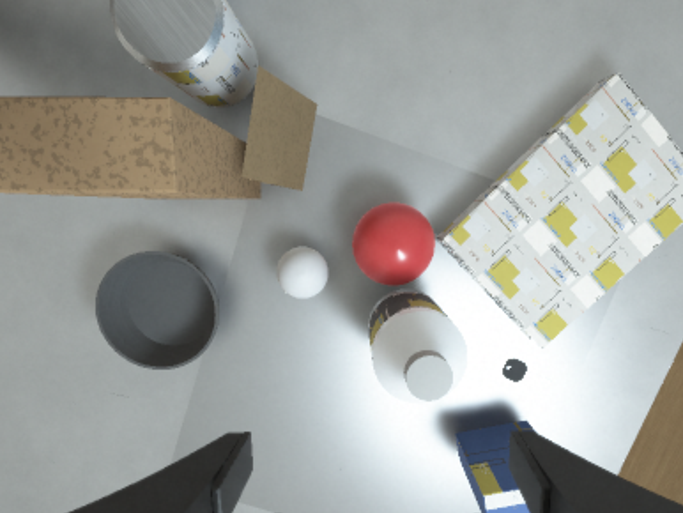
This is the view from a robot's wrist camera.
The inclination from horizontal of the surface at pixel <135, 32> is 1 deg.
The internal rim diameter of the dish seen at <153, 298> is 93mm.
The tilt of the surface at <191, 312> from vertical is 90 deg.
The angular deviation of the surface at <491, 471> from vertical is 0 deg.
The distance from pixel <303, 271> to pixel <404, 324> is 102mm.
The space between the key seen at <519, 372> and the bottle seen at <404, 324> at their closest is 64mm.
